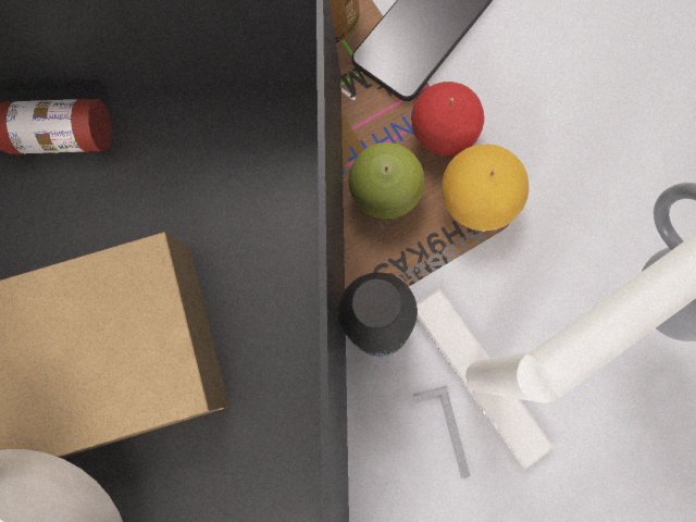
Is pixel x=16, y=230 farther from the camera than the box located at x=89, y=350, or is it the other way around?
pixel x=16, y=230

Can you tell how far the hex key located at x=449, y=422 is from the camera? (in cm) Just the number.
51.3

Depth estimate for pixel x=585, y=129, please. (in cm) Just the number.
55.9

Length of the straight line joining the box located at x=89, y=350 and the bottle located at x=377, y=313? (in cm) Just the number.
23.8

